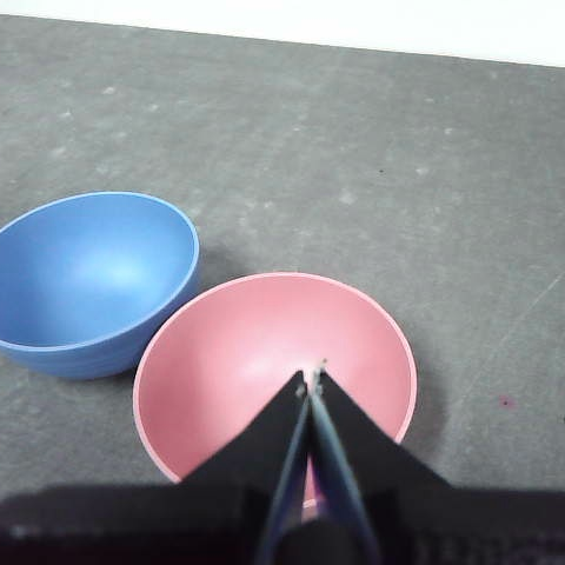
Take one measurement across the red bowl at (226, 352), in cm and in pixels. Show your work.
Physical size ≈ 14.9 cm
Edges: (133, 392), (408, 343)
Apparent size = √((408 - 133)² + (392 - 343)²) = 279 px
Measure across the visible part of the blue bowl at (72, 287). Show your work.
Physical size ≈ 14.8 cm
Edges: (12, 358), (151, 197)
Apparent size = √((151 - 12)² + (358 - 197)²) = 213 px
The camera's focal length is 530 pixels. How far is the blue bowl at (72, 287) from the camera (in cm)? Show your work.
Depth = focal length · physical size / apparent size = 530 · 14.8 / 213 = 36.8 cm
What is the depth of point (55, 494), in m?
0.056
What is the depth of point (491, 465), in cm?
32.3
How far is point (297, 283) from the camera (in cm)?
33.8
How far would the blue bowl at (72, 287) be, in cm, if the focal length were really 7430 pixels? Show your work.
Depth = focal length · physical size / apparent size = 7430 · 14.8 / 213 = 516.3 cm
